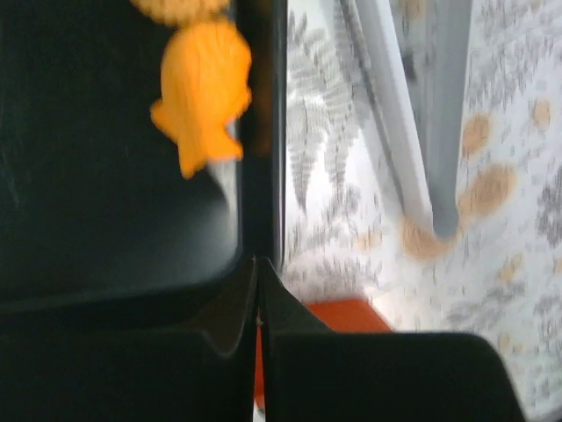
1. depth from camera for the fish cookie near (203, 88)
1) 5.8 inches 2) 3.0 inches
1)
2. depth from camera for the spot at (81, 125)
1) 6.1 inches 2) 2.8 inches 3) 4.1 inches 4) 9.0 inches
1)
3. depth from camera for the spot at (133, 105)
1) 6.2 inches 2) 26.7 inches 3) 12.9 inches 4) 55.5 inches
1)
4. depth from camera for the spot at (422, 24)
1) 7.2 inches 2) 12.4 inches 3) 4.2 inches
1)
